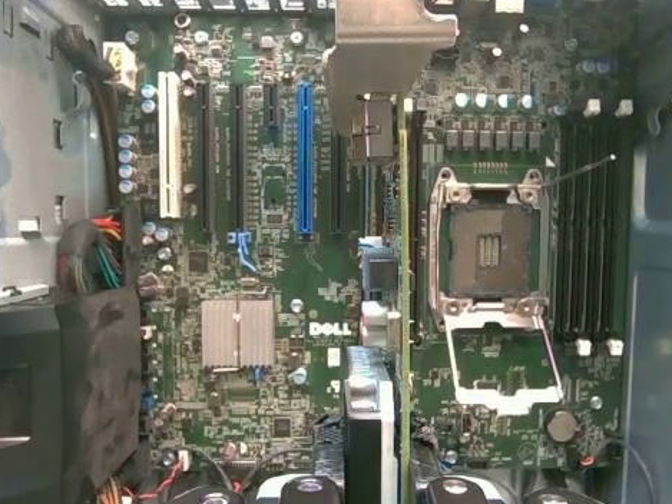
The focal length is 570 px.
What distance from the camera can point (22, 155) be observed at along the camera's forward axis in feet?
0.85

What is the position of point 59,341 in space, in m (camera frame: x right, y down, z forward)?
(-0.118, 0.038, 0.240)

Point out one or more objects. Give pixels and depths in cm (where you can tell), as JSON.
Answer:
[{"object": "motherboard", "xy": [248, 251], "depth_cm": 35.3}, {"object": "black drive cage", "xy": [19, 410], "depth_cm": 22.7}, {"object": "empty CPU socket", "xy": [490, 251], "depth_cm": 35.5}, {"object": "gpu", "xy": [374, 423]}]

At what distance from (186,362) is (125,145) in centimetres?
14.0

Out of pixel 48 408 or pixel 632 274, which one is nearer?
pixel 48 408

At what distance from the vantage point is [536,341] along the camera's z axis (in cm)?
36.0

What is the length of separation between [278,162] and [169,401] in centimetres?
16.6

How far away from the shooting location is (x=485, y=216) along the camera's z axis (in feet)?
1.16

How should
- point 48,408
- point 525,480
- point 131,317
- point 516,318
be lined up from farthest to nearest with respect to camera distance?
1. point 525,480
2. point 516,318
3. point 131,317
4. point 48,408

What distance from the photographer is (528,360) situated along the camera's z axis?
0.36 metres

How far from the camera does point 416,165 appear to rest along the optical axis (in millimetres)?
352

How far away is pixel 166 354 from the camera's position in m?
0.36

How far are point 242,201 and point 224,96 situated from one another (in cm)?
6.5

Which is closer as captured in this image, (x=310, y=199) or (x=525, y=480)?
(x=310, y=199)

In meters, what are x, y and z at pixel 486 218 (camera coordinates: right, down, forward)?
(0.095, -0.021, 0.354)

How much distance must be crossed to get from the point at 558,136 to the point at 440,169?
77mm

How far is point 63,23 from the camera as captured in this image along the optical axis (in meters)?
0.30

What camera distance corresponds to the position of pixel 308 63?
13.80 inches
